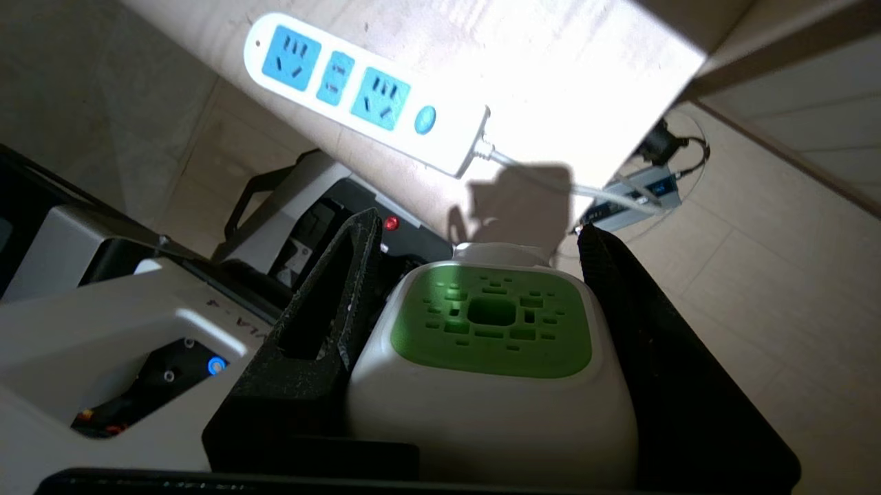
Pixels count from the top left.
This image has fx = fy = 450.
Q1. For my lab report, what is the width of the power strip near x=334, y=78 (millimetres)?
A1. About 52 millimetres, judging by the image.

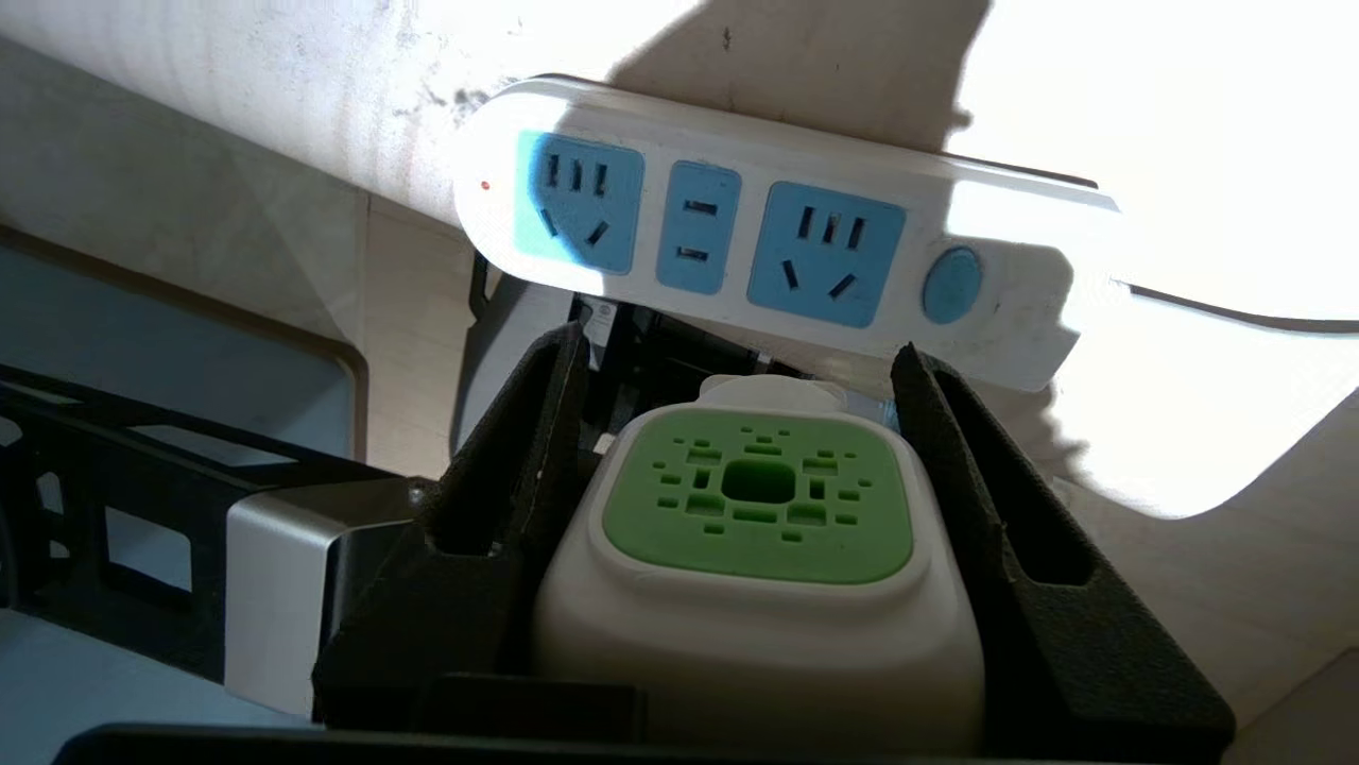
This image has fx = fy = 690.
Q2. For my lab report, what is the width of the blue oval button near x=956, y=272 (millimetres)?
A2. About 15 millimetres, judging by the image.

